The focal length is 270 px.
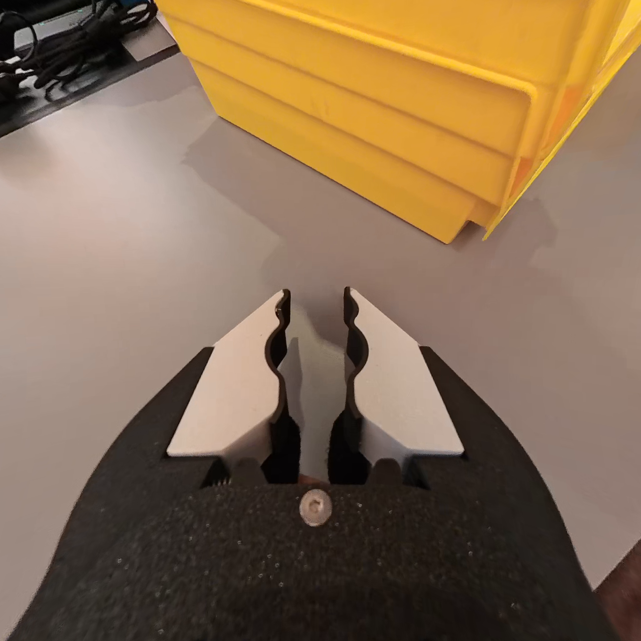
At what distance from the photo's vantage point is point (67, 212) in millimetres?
243

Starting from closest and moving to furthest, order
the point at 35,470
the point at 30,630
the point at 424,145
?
the point at 30,630, the point at 424,145, the point at 35,470

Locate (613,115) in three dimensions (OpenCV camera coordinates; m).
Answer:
(0.243, -0.171, 0.223)

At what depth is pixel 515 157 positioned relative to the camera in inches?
4.56

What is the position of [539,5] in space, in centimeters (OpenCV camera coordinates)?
(6.6, -9.5, 8.1)

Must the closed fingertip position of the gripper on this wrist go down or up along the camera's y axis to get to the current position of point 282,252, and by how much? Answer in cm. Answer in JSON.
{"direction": "up", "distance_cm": 3.7}

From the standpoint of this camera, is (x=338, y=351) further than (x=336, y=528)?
Yes

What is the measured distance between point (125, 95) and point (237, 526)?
0.445 m

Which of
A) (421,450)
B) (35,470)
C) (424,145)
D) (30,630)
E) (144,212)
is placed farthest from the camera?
(144,212)

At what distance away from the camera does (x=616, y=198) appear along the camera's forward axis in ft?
0.634

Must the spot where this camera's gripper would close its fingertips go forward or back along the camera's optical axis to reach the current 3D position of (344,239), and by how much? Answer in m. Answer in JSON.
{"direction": "forward", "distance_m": 0.051}

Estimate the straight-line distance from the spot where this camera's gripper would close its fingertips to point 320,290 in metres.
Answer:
0.037

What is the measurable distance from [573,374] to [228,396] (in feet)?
0.613

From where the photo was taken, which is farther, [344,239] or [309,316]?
[344,239]

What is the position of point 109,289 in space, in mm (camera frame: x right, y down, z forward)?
(-163, -24, 207)

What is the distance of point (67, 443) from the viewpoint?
0.543 ft

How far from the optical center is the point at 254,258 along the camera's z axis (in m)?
0.205

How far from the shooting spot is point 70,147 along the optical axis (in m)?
0.281

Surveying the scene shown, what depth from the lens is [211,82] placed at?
0.232 m

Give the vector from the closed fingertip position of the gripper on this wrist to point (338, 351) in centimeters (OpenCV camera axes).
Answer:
(1.1, 3.4, 1.9)

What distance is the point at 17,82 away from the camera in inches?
12.63

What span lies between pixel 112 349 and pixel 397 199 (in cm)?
22.5

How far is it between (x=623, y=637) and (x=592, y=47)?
0.239 m

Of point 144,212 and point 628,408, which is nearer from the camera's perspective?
point 628,408

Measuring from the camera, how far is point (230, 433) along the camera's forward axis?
0.067m

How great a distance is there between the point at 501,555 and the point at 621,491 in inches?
6.00

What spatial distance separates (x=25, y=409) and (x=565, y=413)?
32.8cm
